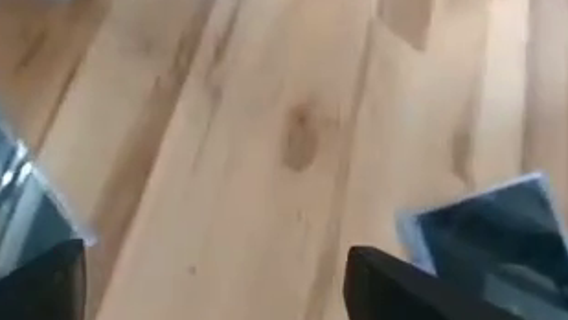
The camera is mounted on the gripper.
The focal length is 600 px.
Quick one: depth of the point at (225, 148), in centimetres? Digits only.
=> 26.5
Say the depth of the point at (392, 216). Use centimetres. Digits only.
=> 31.8
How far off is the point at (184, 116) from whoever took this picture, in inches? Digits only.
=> 10.1
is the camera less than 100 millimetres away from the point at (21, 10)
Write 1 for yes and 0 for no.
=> 0
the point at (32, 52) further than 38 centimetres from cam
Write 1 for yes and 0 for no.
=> 0
